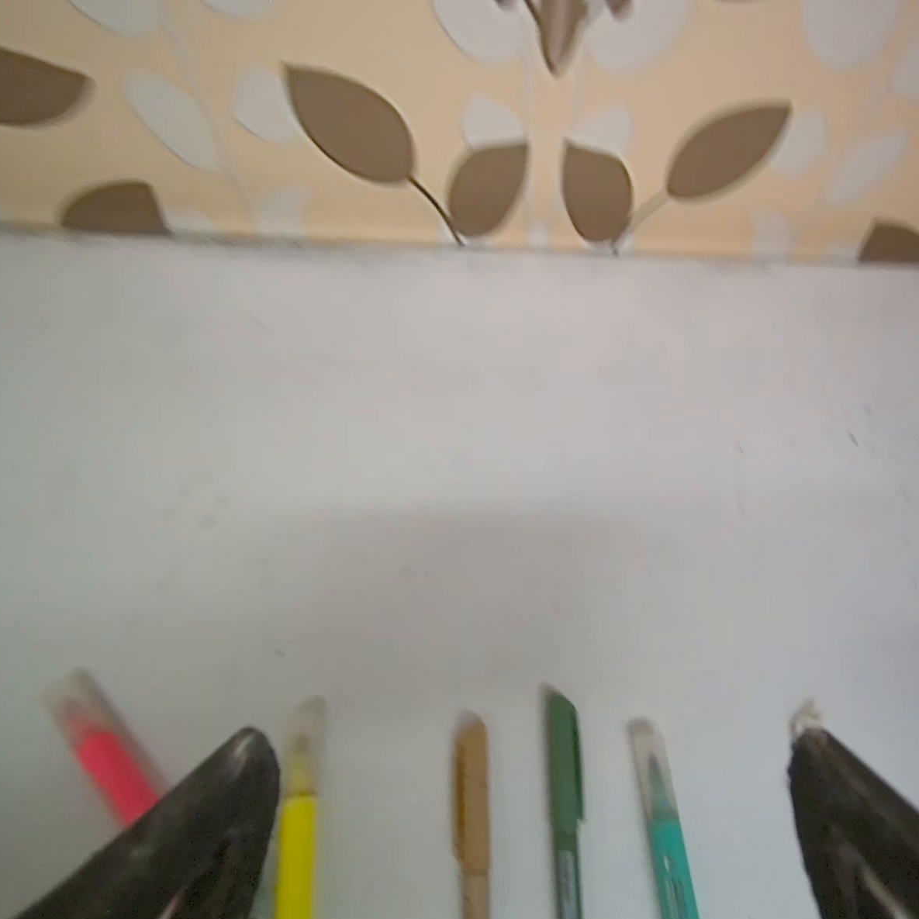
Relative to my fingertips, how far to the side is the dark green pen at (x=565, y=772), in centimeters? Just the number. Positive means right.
+1.6
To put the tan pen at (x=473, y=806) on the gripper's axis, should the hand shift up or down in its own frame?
down
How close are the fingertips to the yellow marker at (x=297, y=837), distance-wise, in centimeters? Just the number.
20.9
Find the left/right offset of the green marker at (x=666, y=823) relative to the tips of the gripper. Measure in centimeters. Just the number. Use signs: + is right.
+6.7
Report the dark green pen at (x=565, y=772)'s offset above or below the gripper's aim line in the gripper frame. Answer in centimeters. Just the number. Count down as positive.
+15.8
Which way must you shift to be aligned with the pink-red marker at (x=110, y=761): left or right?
left
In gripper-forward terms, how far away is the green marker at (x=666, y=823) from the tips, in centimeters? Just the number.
9.3
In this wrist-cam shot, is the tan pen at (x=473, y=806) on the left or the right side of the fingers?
left
